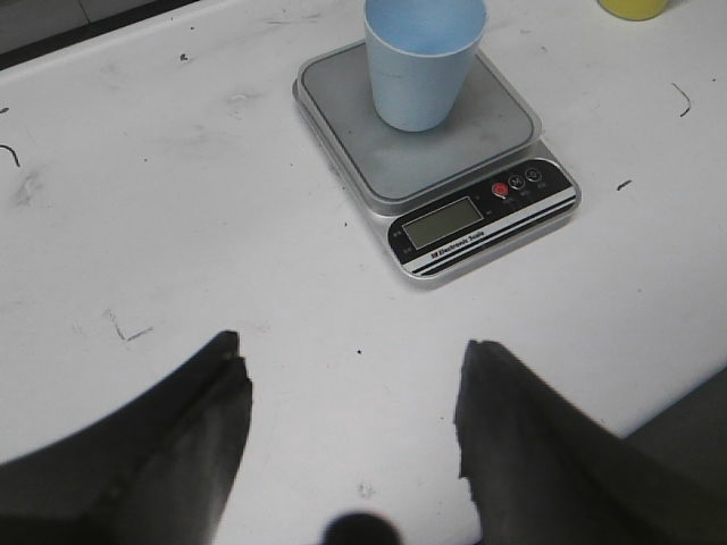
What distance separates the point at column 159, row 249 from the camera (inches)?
15.5 inches
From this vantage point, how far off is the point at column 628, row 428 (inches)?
13.4 inches
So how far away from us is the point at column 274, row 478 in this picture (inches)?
12.7 inches
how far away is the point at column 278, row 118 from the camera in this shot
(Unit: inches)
17.8 inches
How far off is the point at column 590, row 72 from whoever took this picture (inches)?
18.9 inches
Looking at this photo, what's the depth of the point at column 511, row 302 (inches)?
14.9 inches
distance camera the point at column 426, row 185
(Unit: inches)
15.0 inches
